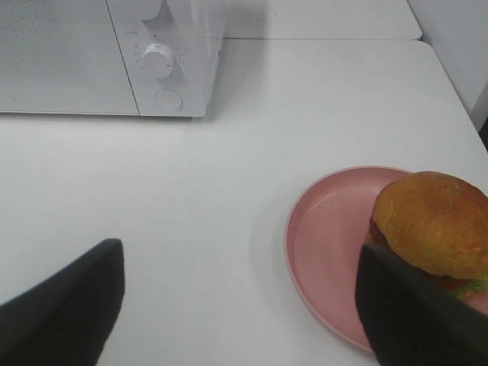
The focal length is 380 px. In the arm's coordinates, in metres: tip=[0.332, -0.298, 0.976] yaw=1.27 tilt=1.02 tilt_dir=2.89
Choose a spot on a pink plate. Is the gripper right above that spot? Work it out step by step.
Pink plate: at (328, 236)
Spot straight below the gripper: below the image
Gap right in the image ≈ 0.074 m
Gap up in the image ≈ 0.135 m
Image right, in the arm's axes = (cos(yaw), sin(yaw)) = (cos(1.27), sin(1.27)) = (0.296, 0.955)
Image up, in the arm's axes = (-sin(yaw), cos(yaw)) = (-0.955, 0.296)
Move = gap right × image right + gap up × image up = 0.074 × (0.296, 0.955) + 0.135 × (-0.955, 0.296) = (-0.107, 0.111) m
New position = tip + move = (0.332, -0.298) + (-0.107, 0.111) = (0.225, -0.187) m
Distance to move = √((-0.107)² + 0.111²) = 0.154 m
Lined up (within 0.02 m)? 0.154 ≥ 0.02, so no
